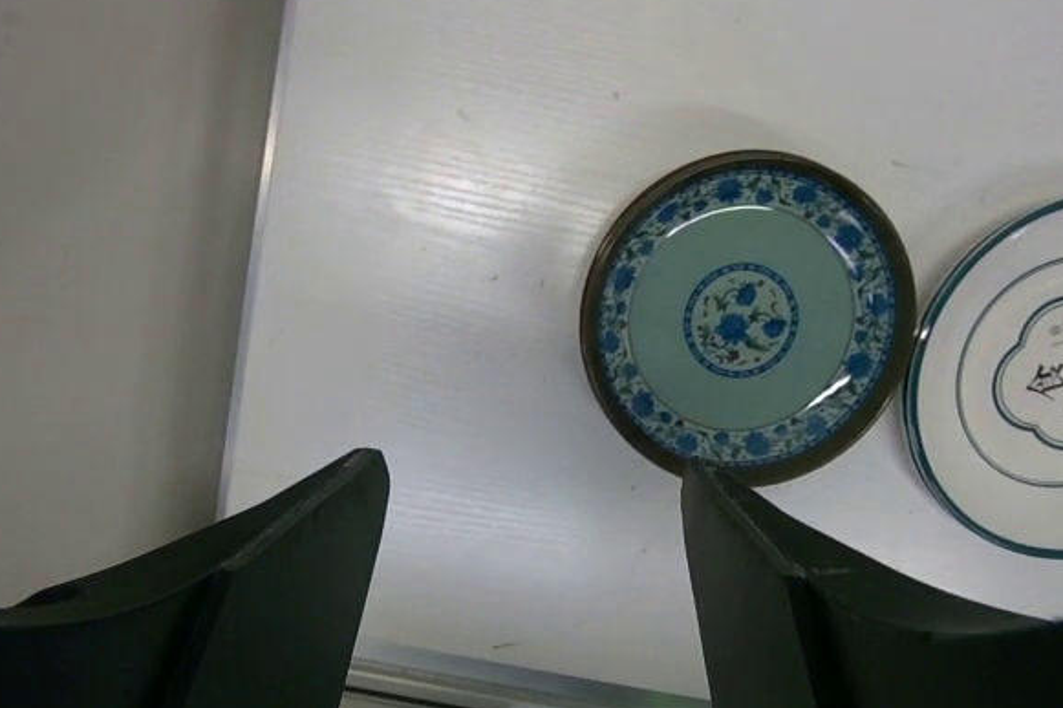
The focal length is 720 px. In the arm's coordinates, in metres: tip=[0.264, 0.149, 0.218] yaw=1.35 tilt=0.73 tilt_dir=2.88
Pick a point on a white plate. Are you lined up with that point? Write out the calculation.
White plate: at (1023, 401)
Spot straight below the gripper: (533, 356)
Gap right in the image ≈ 0.244 m
Gap up in the image ≈ -0.020 m
Image right, in the arm's axes = (cos(yaw), sin(yaw)) = (cos(1.35), sin(1.35)) = (0.219, 0.976)
Image up, in the arm's axes = (-sin(yaw), cos(yaw)) = (-0.976, 0.219)
Move = gap right × image right + gap up × image up = 0.244 × (0.219, 0.976) + (-0.020) × (-0.976, 0.219) = (0.073, 0.234) m
Goal = tip + move = (0.264, 0.149) + (0.073, 0.234) = (0.337, 0.383) m
Distance to move = √(0.073² + 0.234²) = 0.245 m
Lined up (within 0.02 m)? 0.245 ≥ 0.02, so no
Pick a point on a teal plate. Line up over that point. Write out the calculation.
Teal plate: at (751, 291)
Spot straight below the gripper: (533, 356)
Gap right in the image ≈ 0.099 m
Gap up in the image ≈ 0.034 m
Image right, in the arm's axes = (cos(yaw), sin(yaw)) = (cos(1.35), sin(1.35)) = (0.219, 0.976)
Image up, in the arm's axes = (-sin(yaw), cos(yaw)) = (-0.976, 0.219)
Move = gap right × image right + gap up × image up = 0.099 × (0.219, 0.976) + 0.034 × (-0.976, 0.219) = (-0.012, 0.104) m
Goal = tip + move = (0.264, 0.149) + (-0.012, 0.104) = (0.252, 0.253) m
Distance to move = √((-0.012)² + 0.104²) = 0.105 m
Already lined up (within 0.02 m)? 0.105 ≥ 0.02, so no
